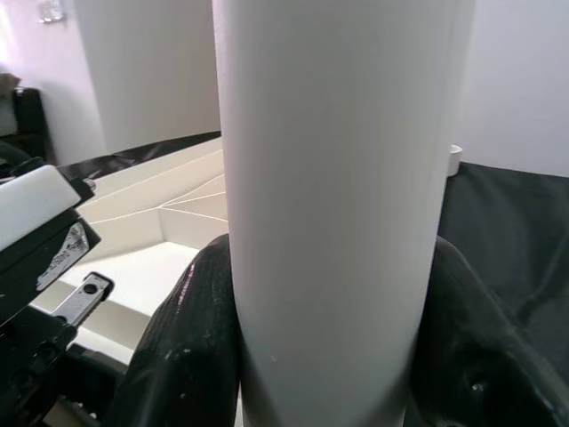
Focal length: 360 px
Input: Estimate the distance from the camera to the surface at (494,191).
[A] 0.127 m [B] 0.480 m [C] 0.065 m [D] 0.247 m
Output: [B]
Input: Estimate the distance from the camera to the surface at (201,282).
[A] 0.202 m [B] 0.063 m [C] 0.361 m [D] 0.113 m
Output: [B]
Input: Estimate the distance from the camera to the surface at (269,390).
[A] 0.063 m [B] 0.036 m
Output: [A]
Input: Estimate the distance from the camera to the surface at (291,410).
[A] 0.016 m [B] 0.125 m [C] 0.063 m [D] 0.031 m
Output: [C]
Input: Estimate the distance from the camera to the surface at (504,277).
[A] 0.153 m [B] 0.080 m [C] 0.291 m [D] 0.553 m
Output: [C]
